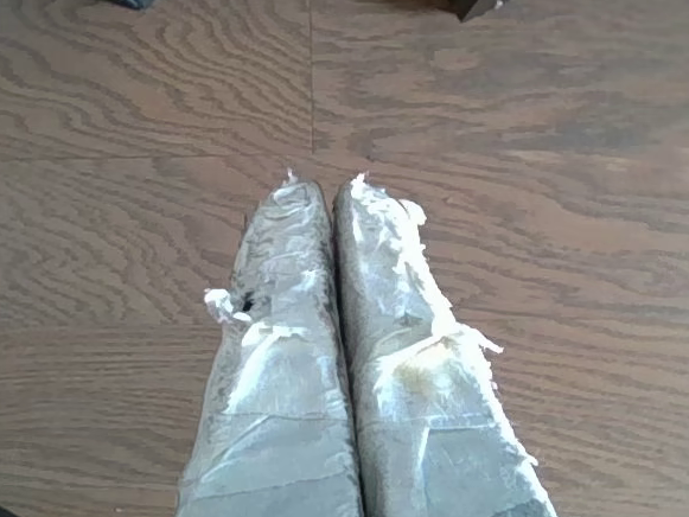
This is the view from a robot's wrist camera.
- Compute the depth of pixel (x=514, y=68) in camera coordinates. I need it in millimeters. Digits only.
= 596
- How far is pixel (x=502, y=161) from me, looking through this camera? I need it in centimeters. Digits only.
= 59.5
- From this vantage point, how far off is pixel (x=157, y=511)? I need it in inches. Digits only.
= 22.6
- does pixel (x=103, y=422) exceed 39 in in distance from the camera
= no
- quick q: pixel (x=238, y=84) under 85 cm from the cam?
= yes
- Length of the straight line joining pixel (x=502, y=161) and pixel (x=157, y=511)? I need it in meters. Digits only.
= 0.373
